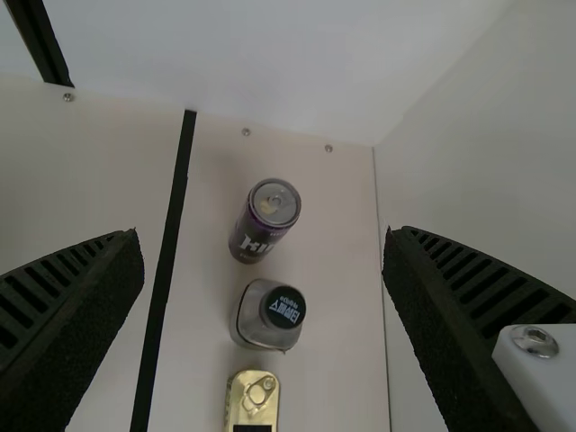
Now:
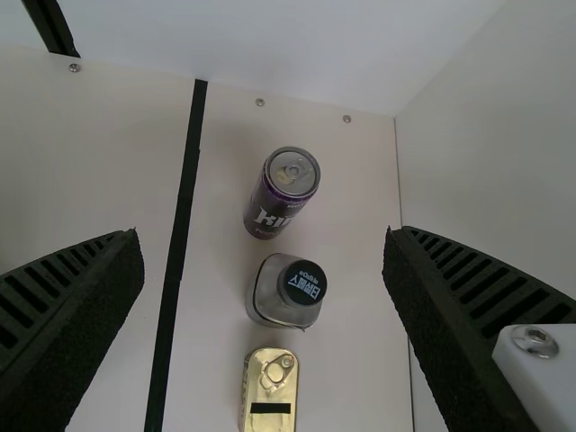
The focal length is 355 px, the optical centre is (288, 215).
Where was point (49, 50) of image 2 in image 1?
[45, 80]
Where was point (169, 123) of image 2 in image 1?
[159, 151]
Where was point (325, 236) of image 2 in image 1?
[307, 260]
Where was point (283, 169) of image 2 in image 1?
[267, 200]
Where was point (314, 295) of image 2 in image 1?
[294, 319]
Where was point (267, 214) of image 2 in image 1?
[251, 241]
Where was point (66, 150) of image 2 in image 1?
[57, 176]
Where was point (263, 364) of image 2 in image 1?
[245, 387]
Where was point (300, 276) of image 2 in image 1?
[280, 301]
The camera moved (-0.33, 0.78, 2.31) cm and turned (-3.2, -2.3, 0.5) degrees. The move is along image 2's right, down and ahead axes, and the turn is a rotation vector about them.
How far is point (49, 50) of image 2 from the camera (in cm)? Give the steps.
In image 1: (45, 80)
Lens distortion: small
Corrected for the turn = (45, 80) rotated by (3.2, 2.3, -0.5) degrees = (59, 63)
Shift in y = 63 - 50 = 13 px
Pixels from centre = 63 - 215 = -152 px
Depth = (focal length * move down - pixels from centre * move ahead) / shift = (355 * 0.78 - (-152) * 2.31) / 13 = (276.9 - (-351.12)) / 13 = 628.02 / 13 = 48.3 cm
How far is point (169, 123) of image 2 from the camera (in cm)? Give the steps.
In image 1: (159, 151)
Lens distortion: small
Corrected for the turn = (159, 151) rotated by (3.2, 2.3, -0.5) degrees = (173, 132)
Shift in y = 132 - 123 = 9 px, too small to triangulate
Depth ≈ 48.6 cm
